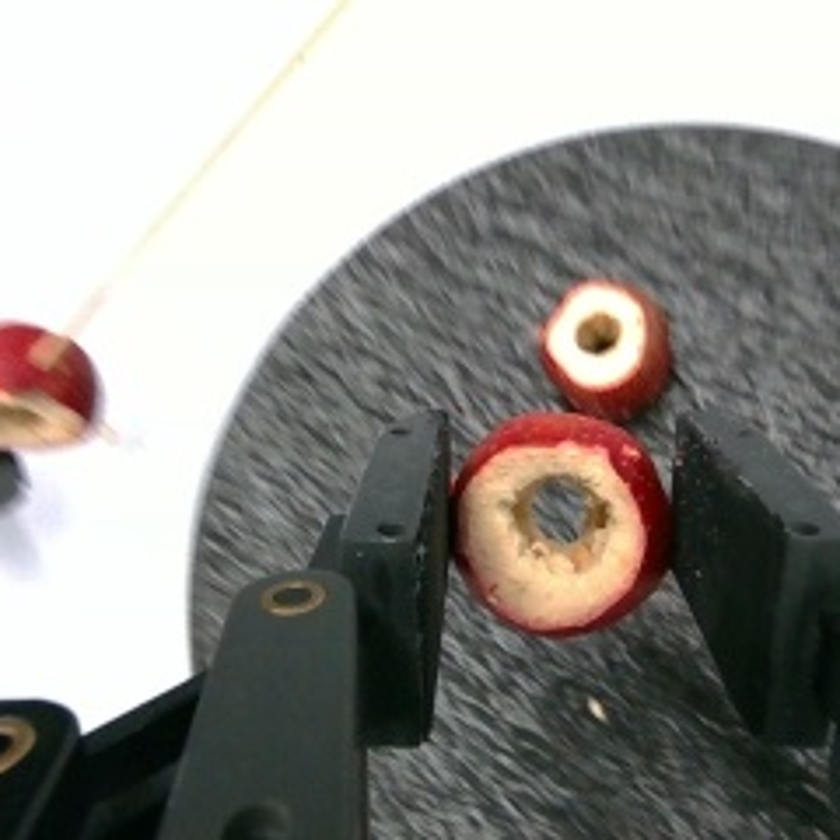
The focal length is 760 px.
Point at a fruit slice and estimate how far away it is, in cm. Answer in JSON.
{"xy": [561, 586], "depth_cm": 8.2}
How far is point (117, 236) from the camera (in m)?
0.278
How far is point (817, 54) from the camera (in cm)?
21.6
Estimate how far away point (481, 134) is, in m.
0.242
